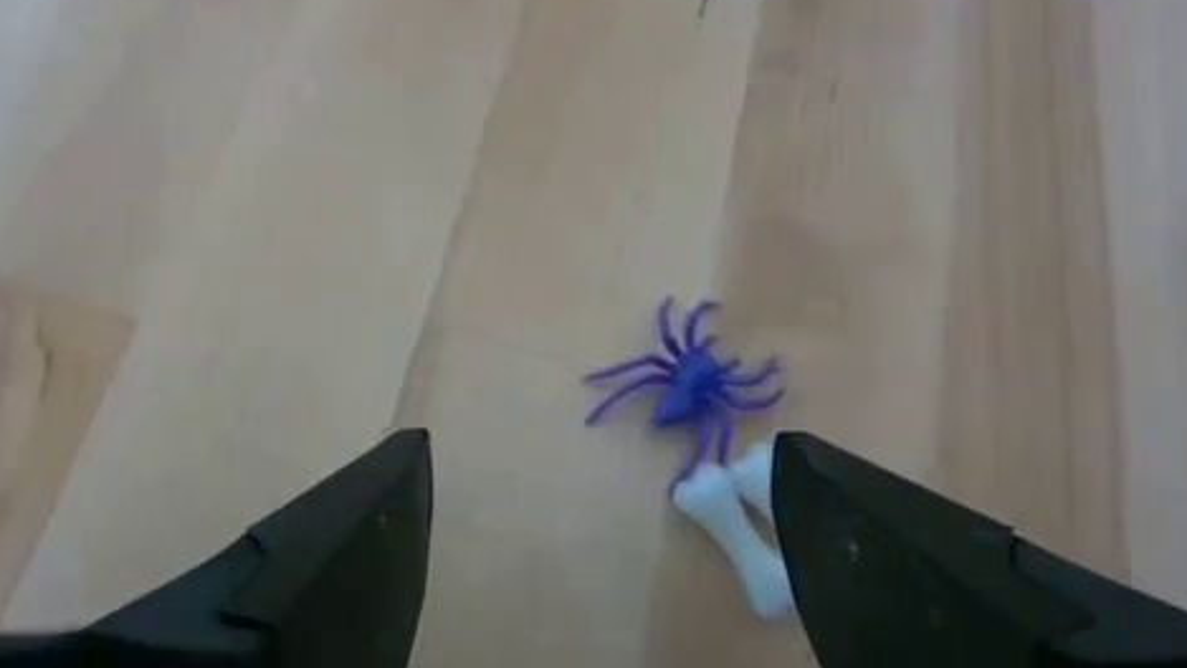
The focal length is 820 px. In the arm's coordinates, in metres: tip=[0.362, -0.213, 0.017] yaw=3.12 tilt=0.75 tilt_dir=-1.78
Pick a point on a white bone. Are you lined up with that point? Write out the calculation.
White bone: pixel (737, 532)
Where the gripper would land if lowered straight down: (573, 496)
Gap right in the picture ≈ 0.026 m
Gap up in the picture ≈ -0.005 m
Picture right, in the arm's axes = (cos(yaw), sin(yaw)) = (cos(3.12), sin(3.12)) = (-1.000, 0.022)
Picture up, in the arm's axes = (-sin(yaw), cos(yaw)) = (-0.022, -1.000)
Move = gap right × picture right + gap up × picture up = 0.026 × (-1.000, 0.022) + (-0.005) × (-0.022, -1.000) = (-0.026, 0.006) m
New position = tip + move = (0.362, -0.213) + (-0.026, 0.006) = (0.336, -0.207) m
Distance to move = √((-0.026)² + 0.006²) = 0.027 m
Lined up (within 0.02 m)? 0.027 ≥ 0.02, so no
